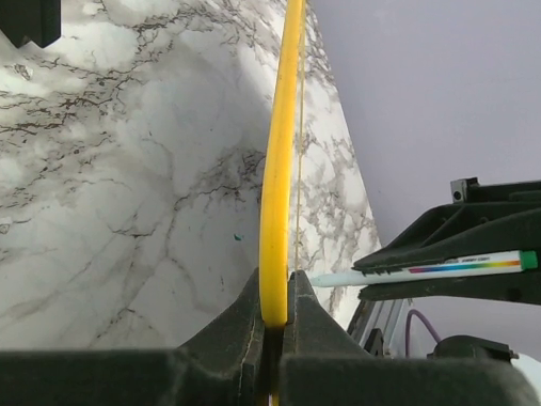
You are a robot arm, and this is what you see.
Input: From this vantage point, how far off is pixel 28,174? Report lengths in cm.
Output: 17.8
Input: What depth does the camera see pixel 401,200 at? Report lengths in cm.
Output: 66.9
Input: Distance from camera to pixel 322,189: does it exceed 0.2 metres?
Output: yes
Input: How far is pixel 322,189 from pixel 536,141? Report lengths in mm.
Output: 339
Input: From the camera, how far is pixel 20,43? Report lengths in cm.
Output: 18.6
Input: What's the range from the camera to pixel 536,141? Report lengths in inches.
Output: 22.5
